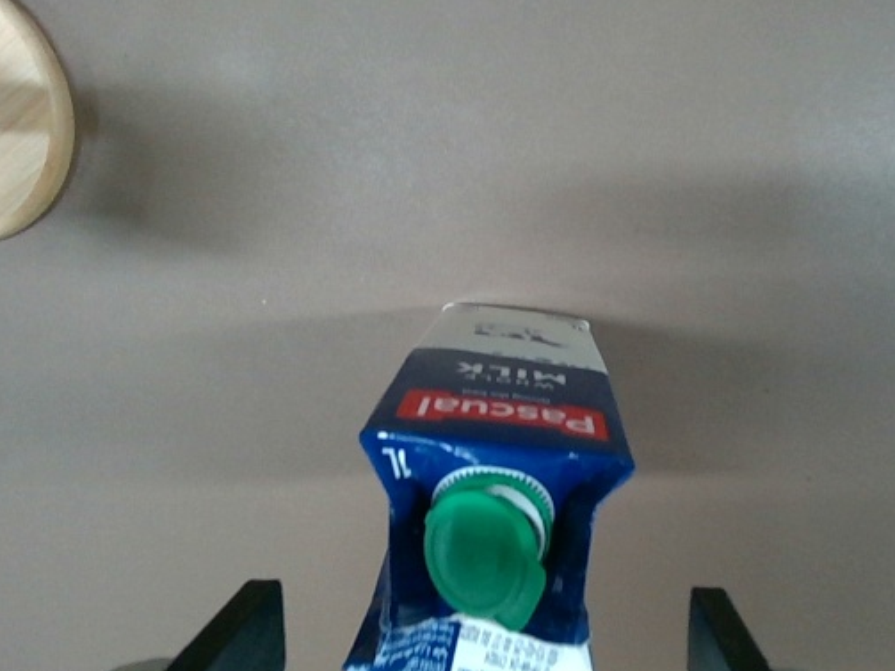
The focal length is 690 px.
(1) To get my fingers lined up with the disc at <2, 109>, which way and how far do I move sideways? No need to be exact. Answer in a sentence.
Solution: The lateral offset of the disc at <2, 109> from the gripper fingertips is 23 cm left.
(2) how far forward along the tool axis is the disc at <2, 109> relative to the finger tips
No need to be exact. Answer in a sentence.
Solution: The fingertips would draw level with the disc at <2, 109> after a forward move of 17 cm.
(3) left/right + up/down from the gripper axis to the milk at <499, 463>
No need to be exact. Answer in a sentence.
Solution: The planar move that aligns the end effector with the milk at <499, 463> is 0 cm right and 4 cm up.
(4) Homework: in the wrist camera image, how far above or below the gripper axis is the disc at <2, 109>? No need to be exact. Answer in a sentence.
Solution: The up/down move of the end effector in its own frame that lines it up with the disc at <2, 109> is 17 cm up.
